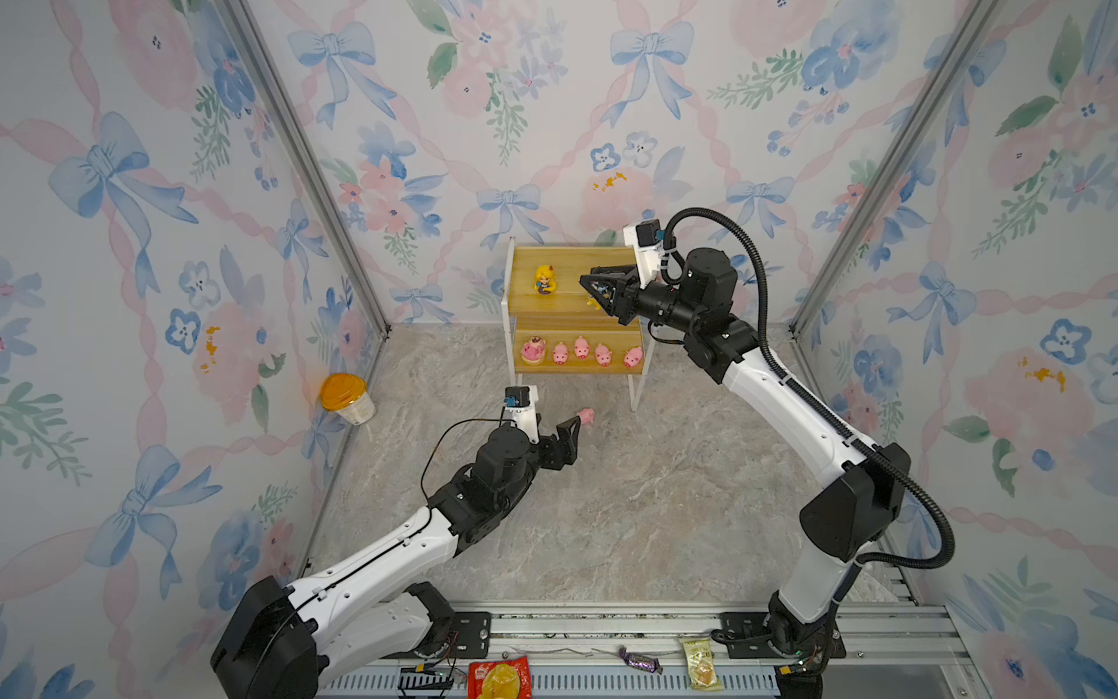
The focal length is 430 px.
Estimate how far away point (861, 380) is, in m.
1.017
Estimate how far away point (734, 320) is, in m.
0.622
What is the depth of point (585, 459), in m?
0.981
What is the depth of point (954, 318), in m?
0.767
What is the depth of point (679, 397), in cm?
108.8
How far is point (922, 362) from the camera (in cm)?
84.0
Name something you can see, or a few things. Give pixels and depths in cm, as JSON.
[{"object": "yellow bear toy", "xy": [545, 274], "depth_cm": 78.7}, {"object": "pink bear toy on cookie", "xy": [533, 352], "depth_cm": 92.4}, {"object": "pink pig toy lying", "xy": [603, 356], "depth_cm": 92.8}]
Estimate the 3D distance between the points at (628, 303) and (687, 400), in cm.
51.8
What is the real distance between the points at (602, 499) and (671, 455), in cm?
19.2
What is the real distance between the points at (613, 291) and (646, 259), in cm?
6.7
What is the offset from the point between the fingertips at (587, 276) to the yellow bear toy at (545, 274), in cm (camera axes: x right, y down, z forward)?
-7.2, -2.2, 7.9
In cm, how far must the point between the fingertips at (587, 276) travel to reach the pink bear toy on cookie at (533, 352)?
26.5
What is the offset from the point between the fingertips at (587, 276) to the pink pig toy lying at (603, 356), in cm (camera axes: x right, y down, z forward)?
4.6, 12.2, 22.0
